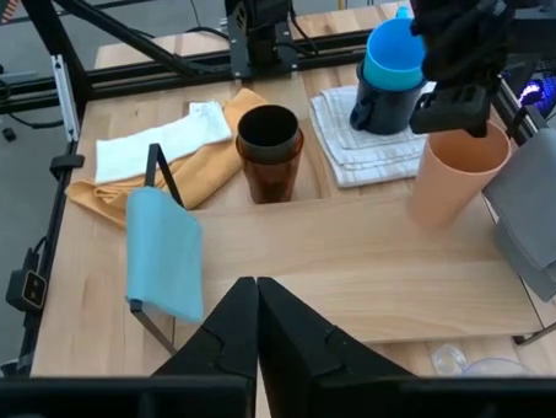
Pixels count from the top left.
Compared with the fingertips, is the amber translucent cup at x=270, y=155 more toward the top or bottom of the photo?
top
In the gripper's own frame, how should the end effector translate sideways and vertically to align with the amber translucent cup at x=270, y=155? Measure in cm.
4.9 cm to the right, then 3.9 cm down
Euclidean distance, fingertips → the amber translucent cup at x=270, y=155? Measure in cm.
~40.3 cm
